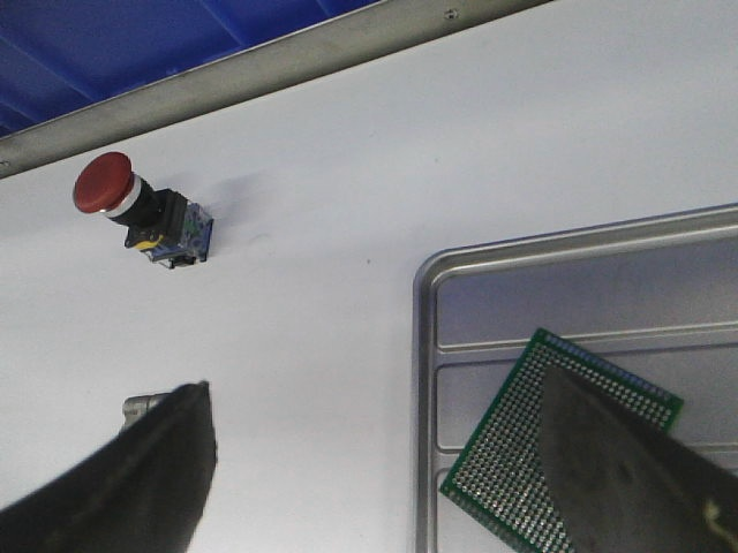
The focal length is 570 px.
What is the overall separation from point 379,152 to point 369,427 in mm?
162

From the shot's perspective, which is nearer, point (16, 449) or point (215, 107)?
point (16, 449)

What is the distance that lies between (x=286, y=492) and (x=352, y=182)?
173 millimetres

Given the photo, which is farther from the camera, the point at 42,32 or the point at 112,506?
the point at 42,32

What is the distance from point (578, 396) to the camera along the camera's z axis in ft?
0.32

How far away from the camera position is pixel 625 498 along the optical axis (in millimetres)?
82

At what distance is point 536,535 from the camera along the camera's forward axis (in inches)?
8.33

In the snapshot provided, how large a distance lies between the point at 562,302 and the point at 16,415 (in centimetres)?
33.9

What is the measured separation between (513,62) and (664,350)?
0.18 meters

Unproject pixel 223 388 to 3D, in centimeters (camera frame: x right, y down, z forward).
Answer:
(-7.7, 6.8, 30.8)

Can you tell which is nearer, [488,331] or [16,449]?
[488,331]

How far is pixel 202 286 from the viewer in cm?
35.0

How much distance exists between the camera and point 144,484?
85 millimetres

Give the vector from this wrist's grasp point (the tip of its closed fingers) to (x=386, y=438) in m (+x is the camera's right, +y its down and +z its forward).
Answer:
(0.007, 0.047, 0.141)

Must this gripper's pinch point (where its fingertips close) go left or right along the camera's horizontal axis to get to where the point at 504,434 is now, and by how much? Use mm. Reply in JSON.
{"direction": "right", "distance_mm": 54}

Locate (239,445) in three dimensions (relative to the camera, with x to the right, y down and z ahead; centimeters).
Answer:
(-6.4, 9.2, 28.8)

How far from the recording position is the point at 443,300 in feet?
0.90

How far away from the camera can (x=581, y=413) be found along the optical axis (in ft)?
0.31

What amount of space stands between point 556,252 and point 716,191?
7.0 cm

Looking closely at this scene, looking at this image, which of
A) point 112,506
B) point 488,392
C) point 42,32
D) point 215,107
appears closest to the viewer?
point 112,506

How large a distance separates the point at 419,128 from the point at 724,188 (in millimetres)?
159

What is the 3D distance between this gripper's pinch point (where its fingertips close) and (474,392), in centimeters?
14.1

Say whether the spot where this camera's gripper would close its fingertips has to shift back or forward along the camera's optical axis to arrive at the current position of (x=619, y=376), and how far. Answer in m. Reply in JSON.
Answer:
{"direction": "forward", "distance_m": 0.109}

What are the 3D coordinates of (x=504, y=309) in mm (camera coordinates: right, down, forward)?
(63, 21, 260)

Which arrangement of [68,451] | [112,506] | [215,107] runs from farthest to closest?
1. [215,107]
2. [68,451]
3. [112,506]

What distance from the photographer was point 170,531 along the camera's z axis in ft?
0.31

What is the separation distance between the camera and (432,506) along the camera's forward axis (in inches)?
9.20
